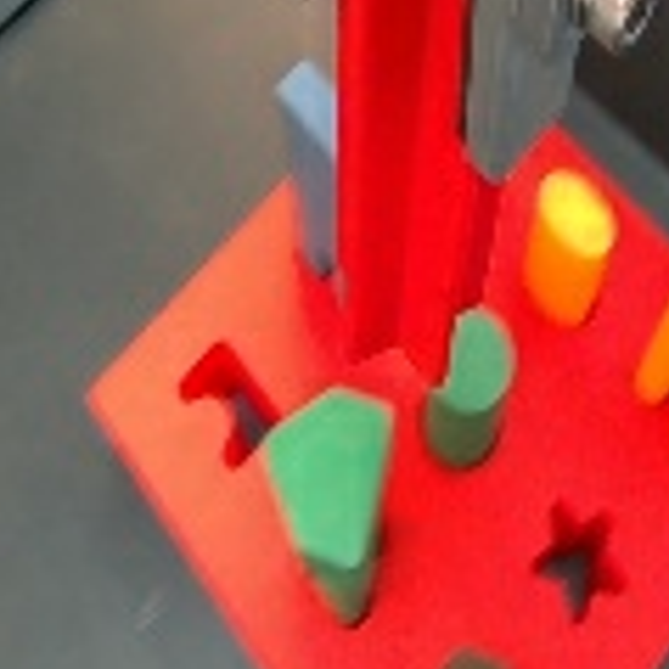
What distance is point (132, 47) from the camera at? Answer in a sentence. It's roughly 52.0 centimeters from the lens.
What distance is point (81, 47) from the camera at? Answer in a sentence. It's roughly 52.1 centimeters from the lens.
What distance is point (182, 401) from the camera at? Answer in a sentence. It's roughly 39.8 centimeters from the lens.
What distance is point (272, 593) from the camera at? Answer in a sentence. It's roughly 37.2 centimeters from the lens.
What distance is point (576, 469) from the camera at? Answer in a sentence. It's roughly 37.9 centimeters from the lens.
